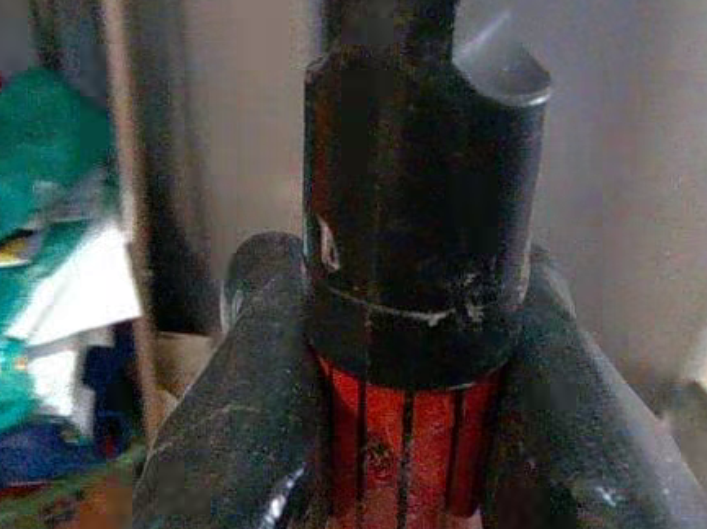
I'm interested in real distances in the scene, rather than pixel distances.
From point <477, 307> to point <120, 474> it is 70.4 cm.
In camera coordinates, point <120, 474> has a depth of 68.4 cm.
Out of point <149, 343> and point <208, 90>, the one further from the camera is point <149, 343>.
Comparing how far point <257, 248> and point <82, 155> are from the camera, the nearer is point <257, 248>.
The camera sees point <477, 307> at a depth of 6.2 cm.
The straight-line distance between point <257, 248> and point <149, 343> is 58.1 cm.
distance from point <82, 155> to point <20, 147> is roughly 5.4 cm
